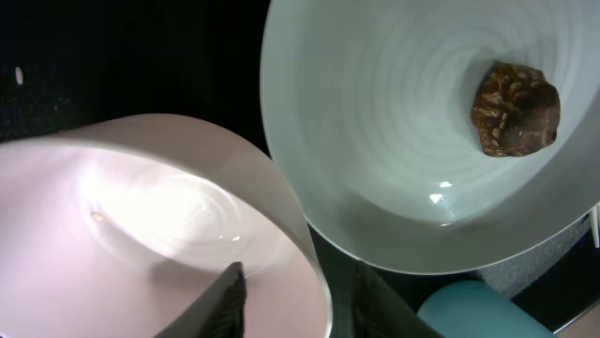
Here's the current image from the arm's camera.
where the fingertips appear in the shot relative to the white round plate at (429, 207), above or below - Below
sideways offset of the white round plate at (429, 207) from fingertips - Right 6.9 cm
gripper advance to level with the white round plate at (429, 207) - 6.6 cm
